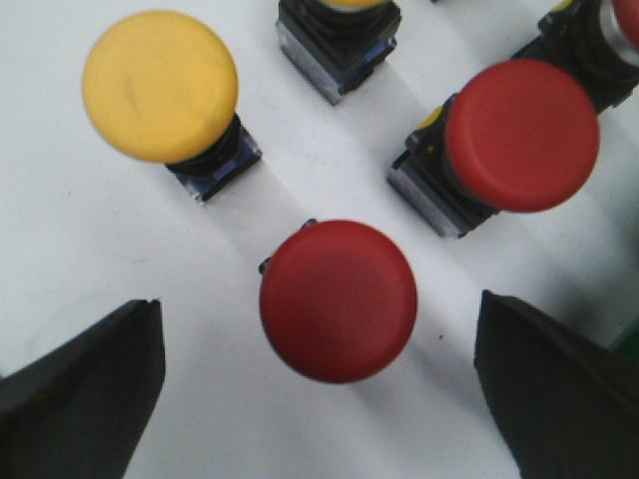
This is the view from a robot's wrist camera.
Would a 2.4 centimeters slot accommodate the red button at <337, 294> widthwise?
(A) Yes (B) No
B
